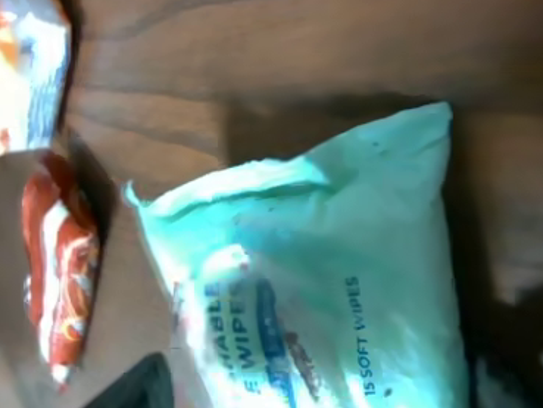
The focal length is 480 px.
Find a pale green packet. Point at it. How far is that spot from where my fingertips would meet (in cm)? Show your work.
Where the fingertips would meet: pixel (306, 387), depth ≈ 9.5 cm
Pale green packet: pixel (300, 242), depth ≈ 8.4 cm
Ahead = object depth − fingertip depth = 8.4 − 9.5 = -1.1 cm
Right of the fingertips ≈ -0.1 cm
Down from the fingertips ≈ -2.9 cm
Straight-line distance = √(ahead² + right² + down²) = √((-1.1)² + (-0.1)² + (-2.9)²) = 3.1 cm
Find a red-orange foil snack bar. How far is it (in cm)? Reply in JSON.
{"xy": [62, 242], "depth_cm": 20.6}
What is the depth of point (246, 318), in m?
0.084
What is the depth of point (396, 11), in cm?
8.7
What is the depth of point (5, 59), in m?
0.177
